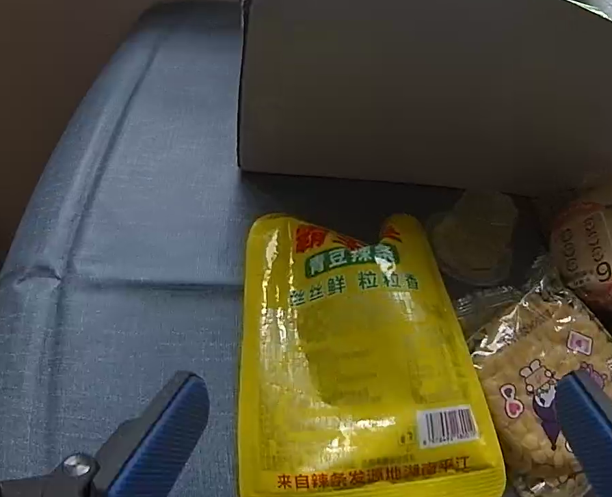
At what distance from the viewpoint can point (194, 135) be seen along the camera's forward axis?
22.1cm

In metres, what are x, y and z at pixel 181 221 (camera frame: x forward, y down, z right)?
(0.184, -0.012, -0.056)

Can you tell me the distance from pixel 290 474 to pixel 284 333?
4.9 cm

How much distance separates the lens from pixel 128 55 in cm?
27.4

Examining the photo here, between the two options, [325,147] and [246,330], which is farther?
[325,147]

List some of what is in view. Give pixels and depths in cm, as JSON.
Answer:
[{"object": "bench", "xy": [120, 258], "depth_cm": 16.9}]

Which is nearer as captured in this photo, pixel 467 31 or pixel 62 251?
pixel 467 31

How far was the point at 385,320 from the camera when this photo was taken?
0.141 metres

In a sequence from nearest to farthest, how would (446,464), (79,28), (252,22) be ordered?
(446,464), (252,22), (79,28)

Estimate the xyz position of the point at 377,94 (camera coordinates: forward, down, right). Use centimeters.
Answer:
(17.0, -6.6, 2.9)

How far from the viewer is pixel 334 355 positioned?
138mm

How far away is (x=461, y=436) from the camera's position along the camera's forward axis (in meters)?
0.119

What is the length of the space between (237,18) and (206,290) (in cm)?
26.9

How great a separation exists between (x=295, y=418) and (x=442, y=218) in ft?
0.409

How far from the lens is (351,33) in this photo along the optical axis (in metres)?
0.147

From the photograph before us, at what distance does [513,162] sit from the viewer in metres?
0.200

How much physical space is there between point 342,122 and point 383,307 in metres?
0.087

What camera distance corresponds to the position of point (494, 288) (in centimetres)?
16.5
